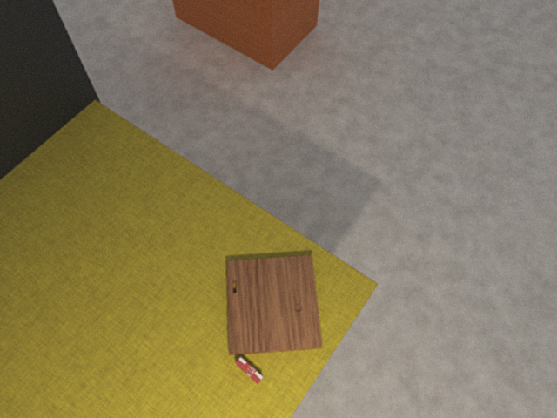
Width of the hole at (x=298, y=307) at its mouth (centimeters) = 1.6
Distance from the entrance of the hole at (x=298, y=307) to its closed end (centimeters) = 0.5
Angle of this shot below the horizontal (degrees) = 62
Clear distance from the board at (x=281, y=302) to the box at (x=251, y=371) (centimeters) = 0.9
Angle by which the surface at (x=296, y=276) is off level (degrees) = 0
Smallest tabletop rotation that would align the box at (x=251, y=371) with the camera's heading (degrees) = 51
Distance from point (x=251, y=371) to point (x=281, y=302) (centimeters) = 15.4
